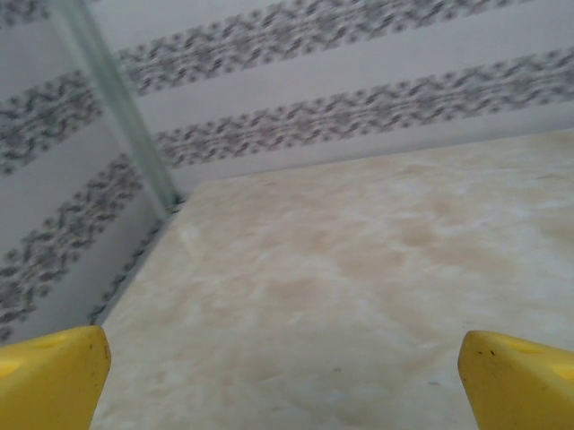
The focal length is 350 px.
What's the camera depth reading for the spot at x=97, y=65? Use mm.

Looks like 513 mm.

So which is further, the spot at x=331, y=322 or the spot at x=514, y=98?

The spot at x=514, y=98 is more distant.

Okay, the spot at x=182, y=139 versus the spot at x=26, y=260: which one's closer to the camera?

The spot at x=26, y=260, it seems.

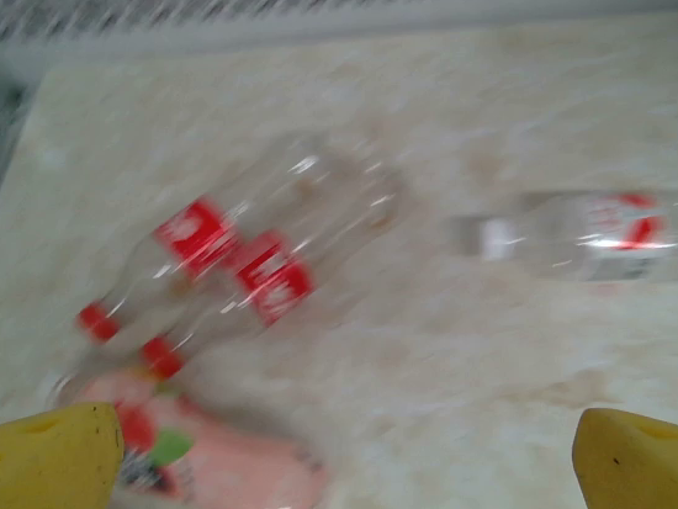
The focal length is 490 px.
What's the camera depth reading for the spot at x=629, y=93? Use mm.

Looks like 493 mm.

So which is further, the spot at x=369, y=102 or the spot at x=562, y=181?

The spot at x=369, y=102 is more distant.

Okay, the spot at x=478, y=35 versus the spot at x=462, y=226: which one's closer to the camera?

The spot at x=462, y=226, it seems.

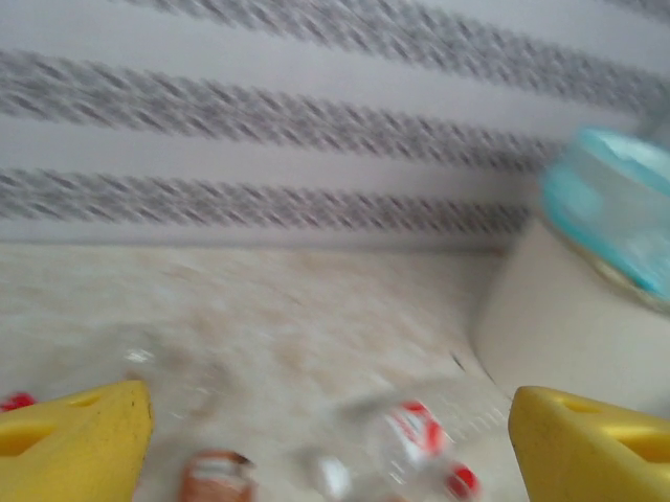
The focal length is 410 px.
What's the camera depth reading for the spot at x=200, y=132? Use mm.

Looks like 515 mm.

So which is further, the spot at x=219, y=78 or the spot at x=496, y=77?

The spot at x=496, y=77 is more distant.

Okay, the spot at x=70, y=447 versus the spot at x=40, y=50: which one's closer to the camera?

The spot at x=70, y=447, it seems.

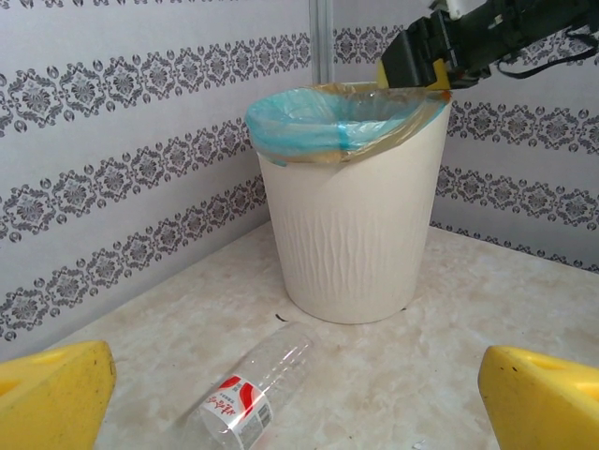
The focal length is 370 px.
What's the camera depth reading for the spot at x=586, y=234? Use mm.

Looks like 647 mm.

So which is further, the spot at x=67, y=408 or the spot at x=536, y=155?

The spot at x=536, y=155 is more distant.

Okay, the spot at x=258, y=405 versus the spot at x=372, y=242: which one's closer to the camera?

The spot at x=258, y=405, it seems.

